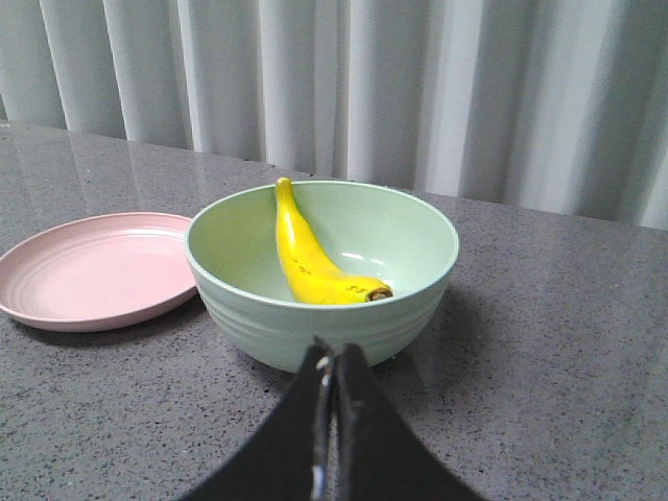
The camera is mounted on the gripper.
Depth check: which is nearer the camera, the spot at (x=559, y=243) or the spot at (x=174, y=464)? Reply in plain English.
Going with the spot at (x=174, y=464).
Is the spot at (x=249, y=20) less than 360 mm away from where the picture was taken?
no
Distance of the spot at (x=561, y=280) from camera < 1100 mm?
yes
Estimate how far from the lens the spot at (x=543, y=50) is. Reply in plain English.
Close to 598 mm.
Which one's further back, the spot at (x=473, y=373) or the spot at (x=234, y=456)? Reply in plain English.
The spot at (x=473, y=373), by depth.
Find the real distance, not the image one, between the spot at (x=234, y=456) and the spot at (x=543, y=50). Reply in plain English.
They're about 635 mm apart.
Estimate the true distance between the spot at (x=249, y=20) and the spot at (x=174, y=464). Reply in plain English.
About 613 mm, straight-line.
